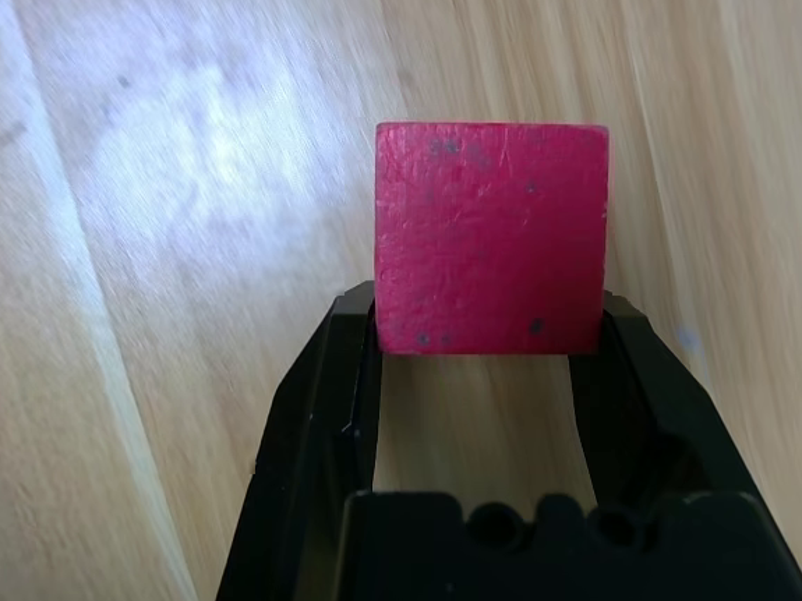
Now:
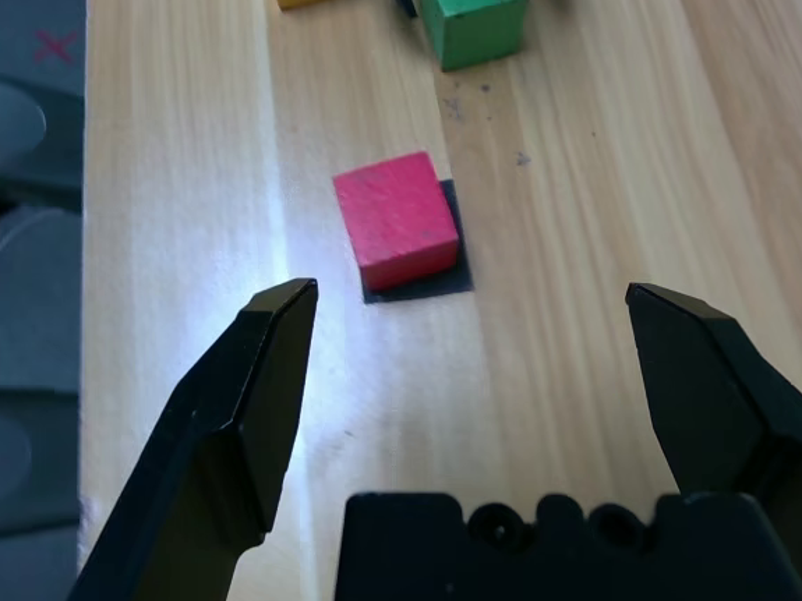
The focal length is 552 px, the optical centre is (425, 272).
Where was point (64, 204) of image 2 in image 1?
out of view
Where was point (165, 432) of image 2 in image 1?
on the gripper
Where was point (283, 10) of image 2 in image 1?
out of view
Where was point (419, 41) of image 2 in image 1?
out of view
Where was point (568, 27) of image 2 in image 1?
out of view
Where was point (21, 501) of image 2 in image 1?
out of view
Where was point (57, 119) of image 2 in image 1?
out of view
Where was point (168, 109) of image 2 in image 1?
out of view
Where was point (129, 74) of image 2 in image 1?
out of view
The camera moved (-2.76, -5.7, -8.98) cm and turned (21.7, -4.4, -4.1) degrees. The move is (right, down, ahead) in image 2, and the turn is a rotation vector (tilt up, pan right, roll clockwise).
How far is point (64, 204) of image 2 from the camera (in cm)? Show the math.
In image 1: out of view, so can't triangulate
Depth ≈ 45.2 cm
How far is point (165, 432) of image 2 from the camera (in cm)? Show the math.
In image 1: it moves with the camera, so can't triangulate
Depth ≈ 7.8 cm
